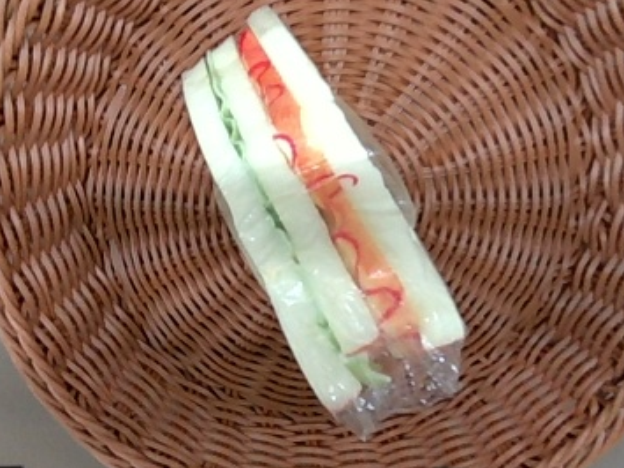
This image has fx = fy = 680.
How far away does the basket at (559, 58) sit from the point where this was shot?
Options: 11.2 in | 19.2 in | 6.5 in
11.2 in
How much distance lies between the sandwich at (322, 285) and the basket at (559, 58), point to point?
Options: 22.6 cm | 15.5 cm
15.5 cm
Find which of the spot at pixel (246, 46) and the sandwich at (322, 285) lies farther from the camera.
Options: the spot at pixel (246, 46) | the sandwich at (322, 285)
the spot at pixel (246, 46)
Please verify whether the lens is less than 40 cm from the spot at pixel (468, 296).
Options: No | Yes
Yes
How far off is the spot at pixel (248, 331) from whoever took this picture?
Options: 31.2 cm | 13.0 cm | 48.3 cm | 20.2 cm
31.2 cm
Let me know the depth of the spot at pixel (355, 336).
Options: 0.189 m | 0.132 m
0.189 m
